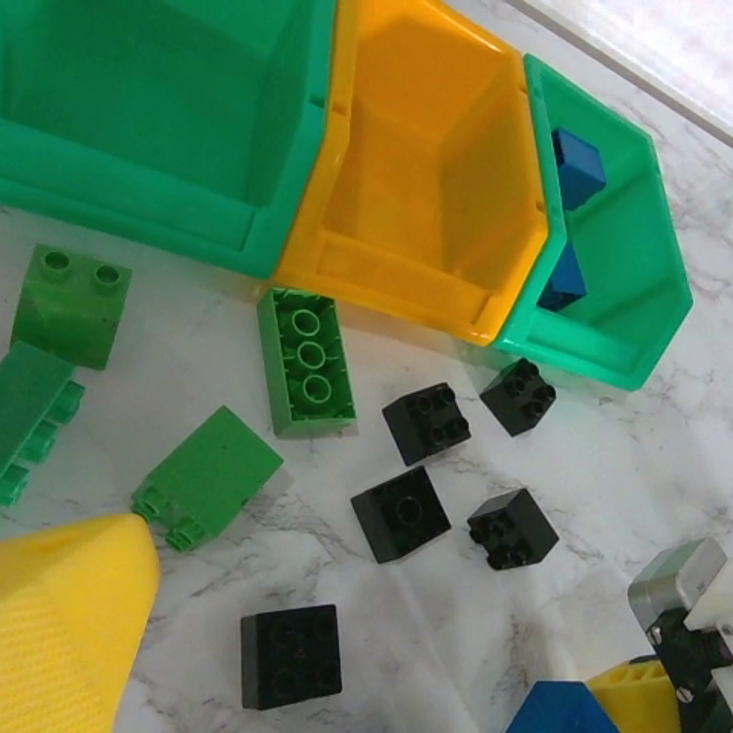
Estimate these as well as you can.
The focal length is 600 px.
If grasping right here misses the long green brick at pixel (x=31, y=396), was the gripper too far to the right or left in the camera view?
right
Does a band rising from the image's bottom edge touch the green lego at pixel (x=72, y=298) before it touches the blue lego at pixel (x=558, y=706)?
no
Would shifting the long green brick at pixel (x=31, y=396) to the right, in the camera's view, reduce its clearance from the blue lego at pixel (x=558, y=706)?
yes
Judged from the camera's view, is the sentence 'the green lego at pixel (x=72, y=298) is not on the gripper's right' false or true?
true
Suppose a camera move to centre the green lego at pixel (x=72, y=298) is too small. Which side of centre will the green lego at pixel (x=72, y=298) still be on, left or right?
left
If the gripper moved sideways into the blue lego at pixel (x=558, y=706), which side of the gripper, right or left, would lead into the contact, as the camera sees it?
right
